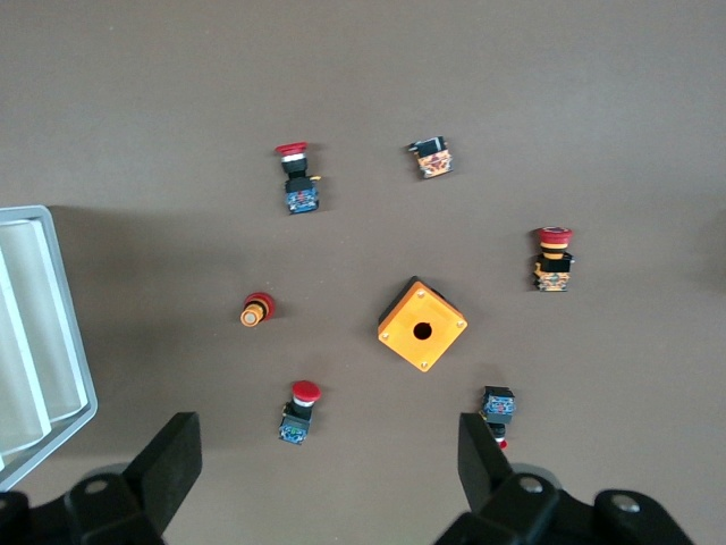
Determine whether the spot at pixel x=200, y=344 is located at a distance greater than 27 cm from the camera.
yes
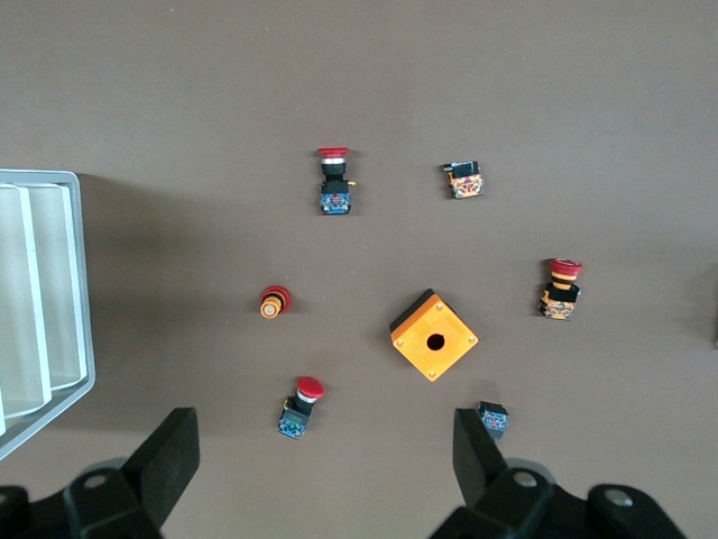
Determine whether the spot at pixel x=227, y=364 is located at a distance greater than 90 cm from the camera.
no
